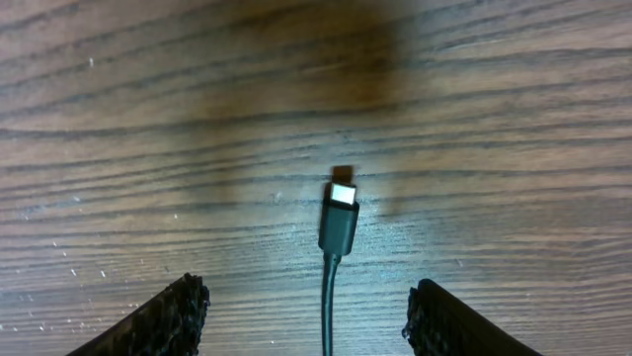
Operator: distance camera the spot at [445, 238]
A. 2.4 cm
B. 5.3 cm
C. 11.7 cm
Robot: C.
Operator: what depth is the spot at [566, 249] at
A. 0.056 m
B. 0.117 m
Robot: B.
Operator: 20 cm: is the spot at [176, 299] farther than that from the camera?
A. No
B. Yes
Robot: A.
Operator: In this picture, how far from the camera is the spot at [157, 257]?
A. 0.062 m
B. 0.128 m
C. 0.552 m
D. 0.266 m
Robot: B.
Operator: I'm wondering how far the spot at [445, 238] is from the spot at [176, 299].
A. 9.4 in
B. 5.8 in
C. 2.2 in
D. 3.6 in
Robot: D.
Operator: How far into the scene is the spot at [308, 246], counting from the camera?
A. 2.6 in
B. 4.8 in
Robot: B.
